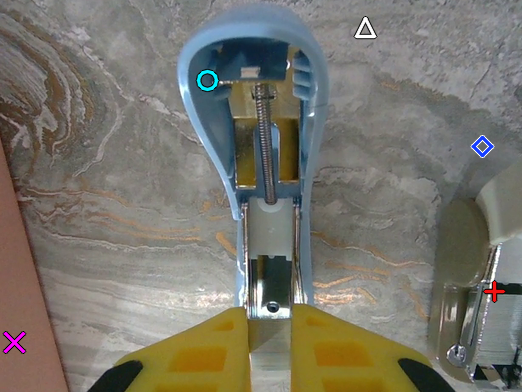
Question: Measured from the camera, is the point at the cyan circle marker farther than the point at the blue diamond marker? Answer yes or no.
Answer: No.

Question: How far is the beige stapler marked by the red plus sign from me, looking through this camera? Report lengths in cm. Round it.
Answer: 9 cm.

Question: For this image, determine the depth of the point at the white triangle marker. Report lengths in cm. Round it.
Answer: 10 cm.

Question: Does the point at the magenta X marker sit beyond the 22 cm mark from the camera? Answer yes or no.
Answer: No.

